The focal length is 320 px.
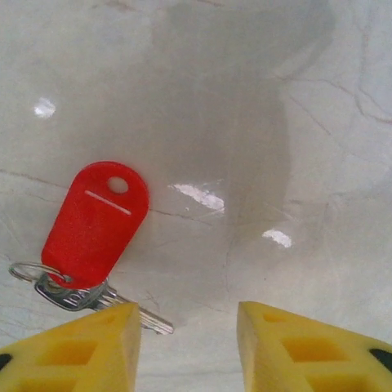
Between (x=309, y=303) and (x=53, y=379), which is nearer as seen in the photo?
(x=53, y=379)

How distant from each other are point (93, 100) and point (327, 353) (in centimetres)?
7.8

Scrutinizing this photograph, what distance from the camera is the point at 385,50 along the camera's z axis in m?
0.071

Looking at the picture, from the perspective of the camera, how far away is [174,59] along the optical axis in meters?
0.071

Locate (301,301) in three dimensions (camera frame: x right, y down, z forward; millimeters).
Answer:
(38, 38, 115)

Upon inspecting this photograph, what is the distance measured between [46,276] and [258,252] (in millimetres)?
71

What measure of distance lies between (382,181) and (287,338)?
0.050 m

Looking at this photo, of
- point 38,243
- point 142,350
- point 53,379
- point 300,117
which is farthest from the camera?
point 142,350

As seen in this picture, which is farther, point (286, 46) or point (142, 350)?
point (142, 350)

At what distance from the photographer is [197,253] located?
0.336 ft

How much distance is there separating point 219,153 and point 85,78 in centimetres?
3.7

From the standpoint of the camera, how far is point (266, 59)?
7.2 cm

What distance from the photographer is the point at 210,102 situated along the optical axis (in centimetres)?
7.7

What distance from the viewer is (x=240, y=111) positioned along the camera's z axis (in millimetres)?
78

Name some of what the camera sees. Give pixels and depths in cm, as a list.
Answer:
- red plastic tag (96,220): 9.2 cm

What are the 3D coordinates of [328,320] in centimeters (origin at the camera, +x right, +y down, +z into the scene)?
(4.9, 4.7, 12.0)

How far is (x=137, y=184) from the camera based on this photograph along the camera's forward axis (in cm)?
8.7

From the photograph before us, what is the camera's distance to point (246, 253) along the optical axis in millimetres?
102
